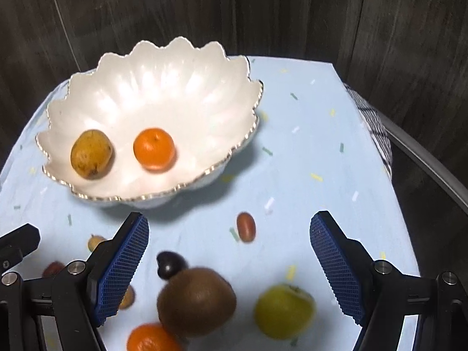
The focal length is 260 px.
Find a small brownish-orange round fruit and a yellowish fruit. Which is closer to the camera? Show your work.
Small brownish-orange round fruit: at (154, 146), depth ≈ 26.6 cm
Yellowish fruit: at (284, 311), depth ≈ 15.2 cm
Depths: 15.2 < 26.6
Closer: yellowish fruit
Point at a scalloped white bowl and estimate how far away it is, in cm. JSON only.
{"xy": [198, 93], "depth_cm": 37.1}
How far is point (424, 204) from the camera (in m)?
0.38
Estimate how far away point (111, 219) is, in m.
0.25
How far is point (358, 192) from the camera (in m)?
0.26
